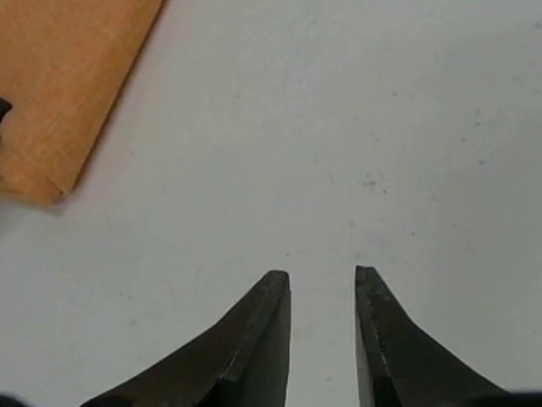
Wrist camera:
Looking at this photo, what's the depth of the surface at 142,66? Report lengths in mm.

406 millimeters

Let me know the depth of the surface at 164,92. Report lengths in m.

0.387 meters

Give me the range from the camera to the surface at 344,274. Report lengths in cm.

28.1 centimeters

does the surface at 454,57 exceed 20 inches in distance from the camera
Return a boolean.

false

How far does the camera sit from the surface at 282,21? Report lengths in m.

0.343 meters

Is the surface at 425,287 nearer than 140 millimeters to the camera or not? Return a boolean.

false

